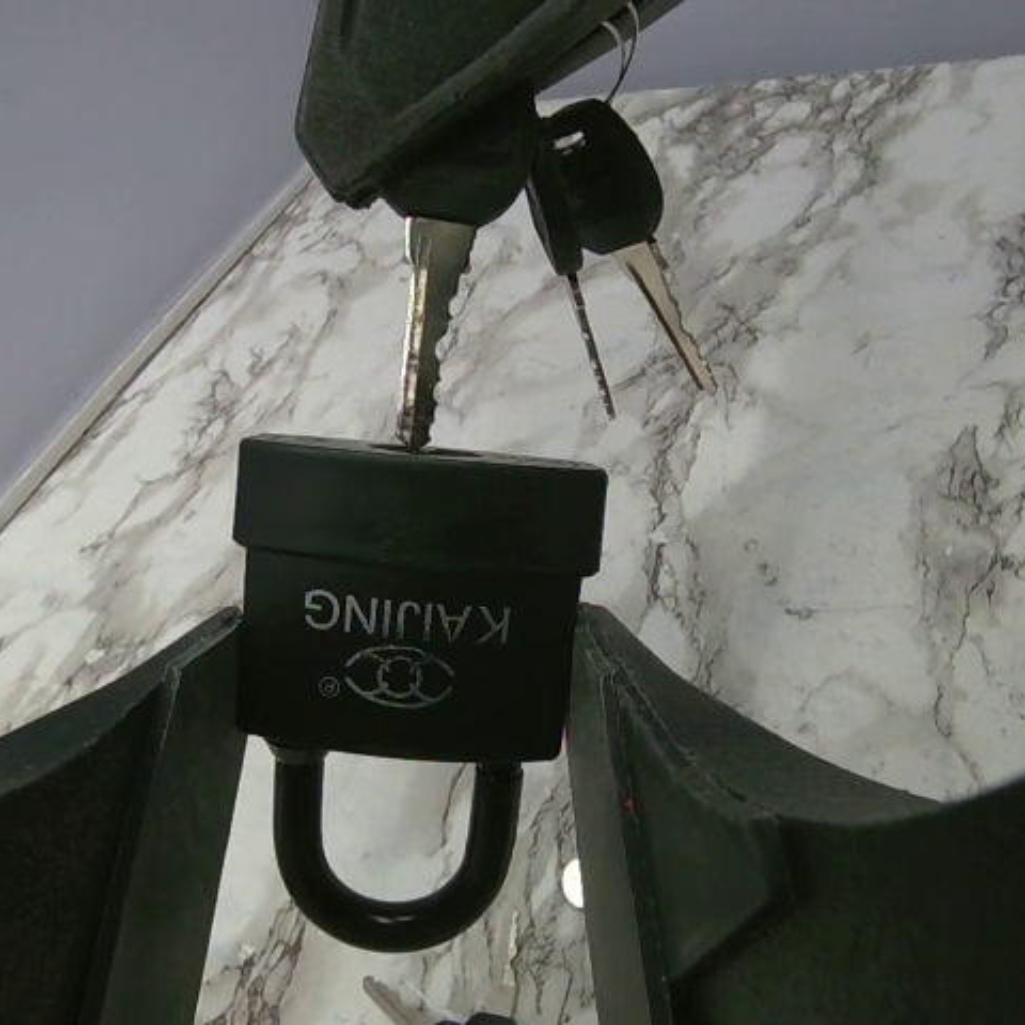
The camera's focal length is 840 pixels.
Operator: Not the length, the width: how wide is the padlock @ x=413, y=577, in metres?
Robot: About 0.051 m
